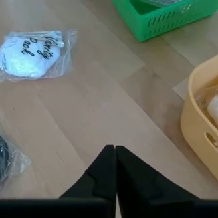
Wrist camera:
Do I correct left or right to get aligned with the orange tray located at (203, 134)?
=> For the orange tray located at (203, 134), it's right.
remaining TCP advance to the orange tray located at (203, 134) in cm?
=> It's 7 centimeters.
